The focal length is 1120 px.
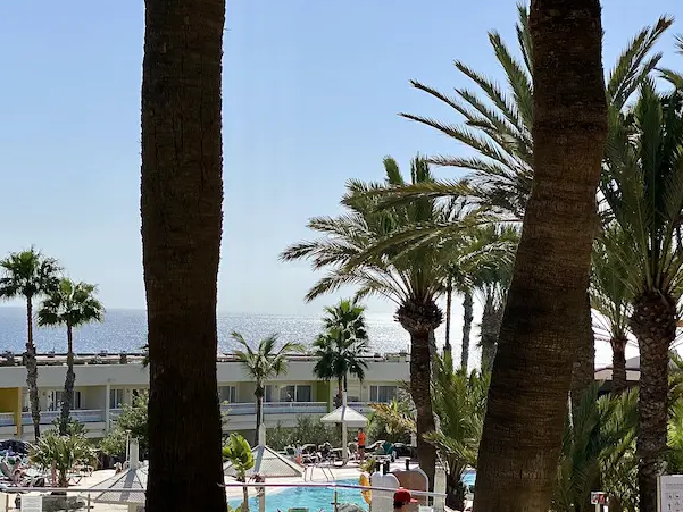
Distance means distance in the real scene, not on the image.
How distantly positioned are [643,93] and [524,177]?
3463mm

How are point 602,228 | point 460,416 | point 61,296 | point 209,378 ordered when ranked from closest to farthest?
point 209,378 < point 602,228 < point 460,416 < point 61,296

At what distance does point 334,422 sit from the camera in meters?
45.0

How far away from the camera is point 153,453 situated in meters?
5.86

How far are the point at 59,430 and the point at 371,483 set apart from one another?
85.9ft

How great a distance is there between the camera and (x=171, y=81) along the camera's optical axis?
239 inches

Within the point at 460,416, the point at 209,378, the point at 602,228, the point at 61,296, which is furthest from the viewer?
the point at 61,296

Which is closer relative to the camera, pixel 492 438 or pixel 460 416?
pixel 492 438

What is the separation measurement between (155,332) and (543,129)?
2445 mm

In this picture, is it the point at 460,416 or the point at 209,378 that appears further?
the point at 460,416

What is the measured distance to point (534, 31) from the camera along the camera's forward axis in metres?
6.69

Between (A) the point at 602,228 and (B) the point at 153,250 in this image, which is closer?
(B) the point at 153,250

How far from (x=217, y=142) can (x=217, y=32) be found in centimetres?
61

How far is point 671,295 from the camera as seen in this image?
15.1 meters

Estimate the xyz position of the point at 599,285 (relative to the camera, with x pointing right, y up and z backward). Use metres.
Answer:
(4.48, -0.52, -20.00)

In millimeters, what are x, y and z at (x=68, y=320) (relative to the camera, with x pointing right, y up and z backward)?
(-12983, -3084, -52597)

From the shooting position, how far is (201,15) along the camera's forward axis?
6118 mm

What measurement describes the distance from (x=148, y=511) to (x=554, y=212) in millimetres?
2726

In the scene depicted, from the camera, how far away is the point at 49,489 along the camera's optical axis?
16262 mm

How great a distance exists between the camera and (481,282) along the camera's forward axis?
41.4m

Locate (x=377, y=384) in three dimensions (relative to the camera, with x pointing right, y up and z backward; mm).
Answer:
(2019, -7202, -63120)

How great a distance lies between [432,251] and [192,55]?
17.7 m

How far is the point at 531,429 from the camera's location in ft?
20.0
